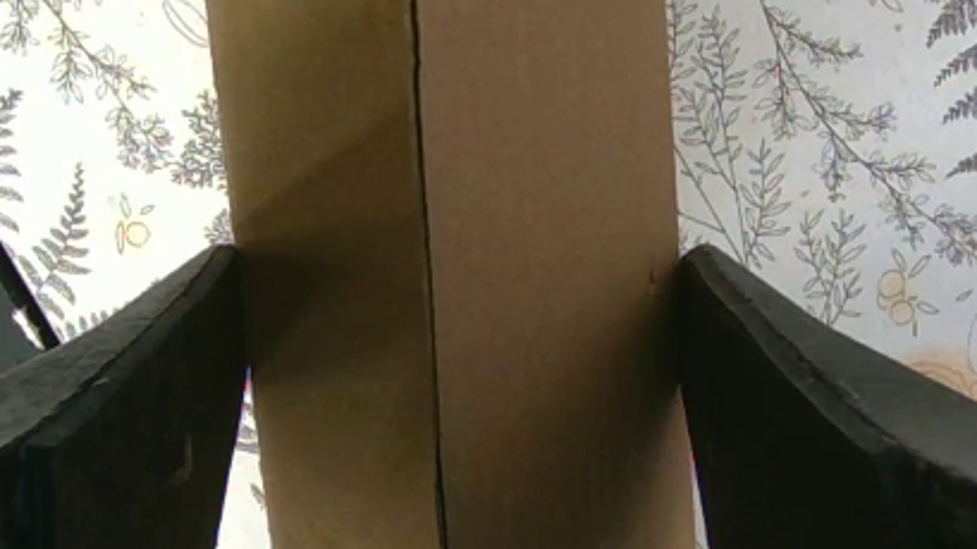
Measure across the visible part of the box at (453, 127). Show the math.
Physical span: about 5.7 cm
Edges: (228, 141), (667, 115)
Apparent span = sqrt((667 - 228)^2 + (141 - 115)^2) = 440 px
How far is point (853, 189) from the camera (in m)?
0.332
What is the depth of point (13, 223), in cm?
31.7
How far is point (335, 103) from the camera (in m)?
0.121
